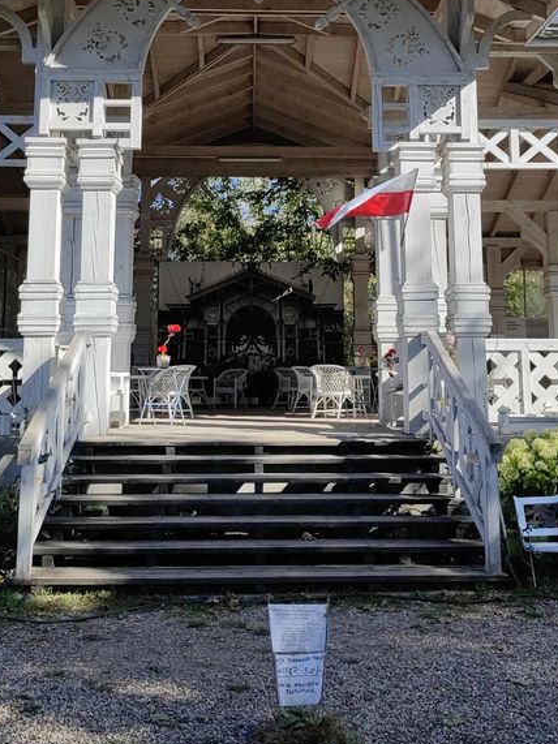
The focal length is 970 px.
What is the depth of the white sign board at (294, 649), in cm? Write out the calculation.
Opposite edges: (298, 603), (298, 708)
Physical size ≈ 39.2 cm
Size in pixels = 708 - 603 = 105 px
Depth = focal length · physical size / size in pixels = 970 · 39.2 / 105 = 362.1 cm
